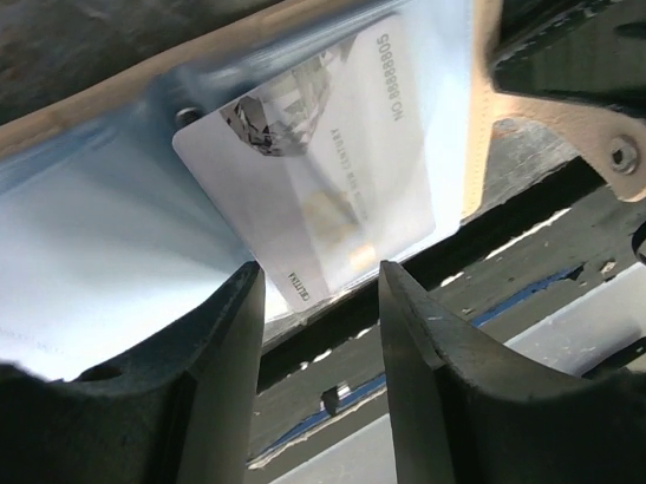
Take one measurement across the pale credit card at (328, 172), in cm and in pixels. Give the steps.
Physical span ≈ 5.7 cm
Endpoints: (232, 226), (421, 122)
Apparent span = √((421 − 232)² + (226 − 122)²) = 216 px
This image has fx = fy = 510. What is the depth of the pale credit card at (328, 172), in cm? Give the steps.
Depth = focal length × physical span / apparent span = 510 × 5.7 / 216 = 13.5 cm
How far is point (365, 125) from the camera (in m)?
0.129
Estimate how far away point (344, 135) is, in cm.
12.7
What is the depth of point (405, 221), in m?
0.164
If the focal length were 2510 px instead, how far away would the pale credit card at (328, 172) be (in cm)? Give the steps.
Depth = focal length × physical span / apparent span = 2510 × 5.7 / 216 = 66.2 cm
